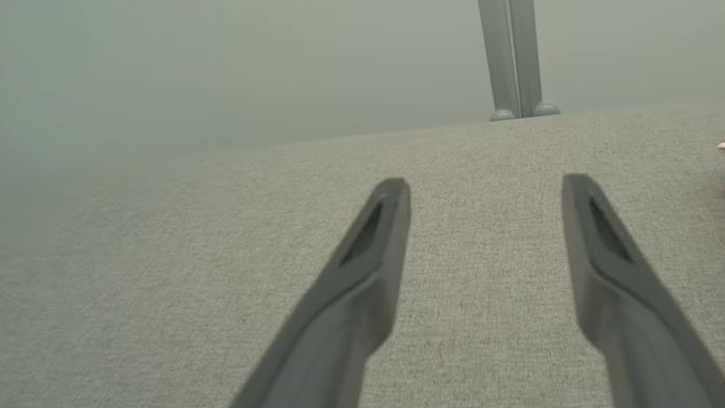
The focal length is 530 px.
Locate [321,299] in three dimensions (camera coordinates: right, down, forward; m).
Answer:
(-0.006, 0.014, 0.085)

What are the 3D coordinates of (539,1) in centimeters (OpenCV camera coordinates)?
(23.4, -27.0, 66.1)

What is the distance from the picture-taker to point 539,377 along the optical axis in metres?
0.236

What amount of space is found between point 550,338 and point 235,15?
690 millimetres

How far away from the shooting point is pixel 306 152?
0.500 meters

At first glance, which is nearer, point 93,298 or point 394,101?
point 93,298

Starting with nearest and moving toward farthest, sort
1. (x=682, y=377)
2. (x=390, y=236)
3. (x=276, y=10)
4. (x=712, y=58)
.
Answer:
(x=682, y=377) < (x=390, y=236) < (x=712, y=58) < (x=276, y=10)

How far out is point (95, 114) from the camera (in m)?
0.956

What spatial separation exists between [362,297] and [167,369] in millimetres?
254

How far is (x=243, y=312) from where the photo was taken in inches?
12.86

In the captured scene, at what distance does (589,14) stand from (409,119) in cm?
30.3

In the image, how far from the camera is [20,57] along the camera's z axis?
3.046ft

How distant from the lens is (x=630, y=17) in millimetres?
636

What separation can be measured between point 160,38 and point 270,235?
578 millimetres

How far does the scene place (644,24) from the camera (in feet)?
2.082

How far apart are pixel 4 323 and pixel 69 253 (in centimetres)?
6.9

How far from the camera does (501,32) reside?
27.40 inches

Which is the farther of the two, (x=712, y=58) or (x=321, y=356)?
(x=712, y=58)

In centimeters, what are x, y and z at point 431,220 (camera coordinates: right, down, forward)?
(4.6, 1.1, 35.0)

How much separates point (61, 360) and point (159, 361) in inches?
2.59

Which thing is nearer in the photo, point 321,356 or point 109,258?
point 321,356

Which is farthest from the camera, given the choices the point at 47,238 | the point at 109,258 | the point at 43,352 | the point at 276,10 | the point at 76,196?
the point at 276,10

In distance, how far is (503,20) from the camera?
68.6 centimetres
